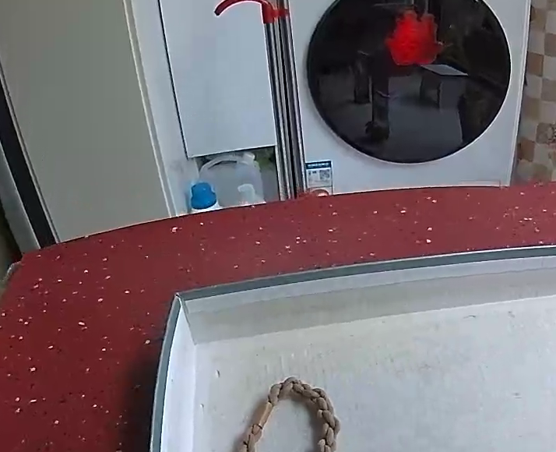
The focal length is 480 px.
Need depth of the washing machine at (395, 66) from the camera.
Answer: Roughly 1.076 m.
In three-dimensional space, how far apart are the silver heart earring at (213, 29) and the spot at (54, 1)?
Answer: I'd need a view that shows the silver heart earring, and this one doesn't.
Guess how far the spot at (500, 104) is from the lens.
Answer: Roughly 1.127 m.
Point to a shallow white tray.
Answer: (177, 417)
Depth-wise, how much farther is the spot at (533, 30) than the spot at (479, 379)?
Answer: Roughly 0.868 m.
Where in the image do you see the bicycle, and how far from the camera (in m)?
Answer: I can't find the bicycle in this picture.
